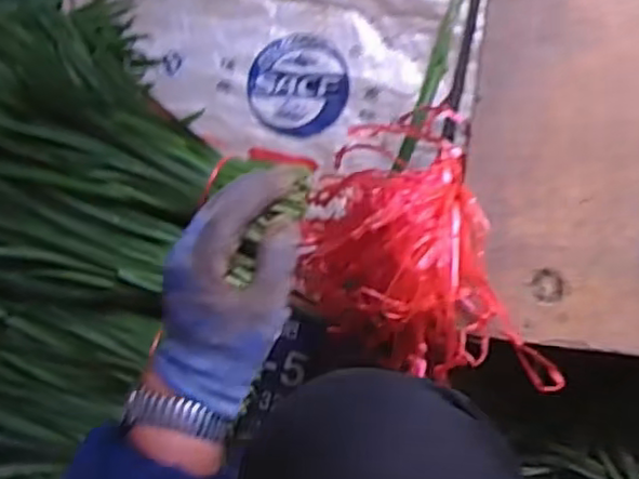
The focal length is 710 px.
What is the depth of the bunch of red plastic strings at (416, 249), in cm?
55.4
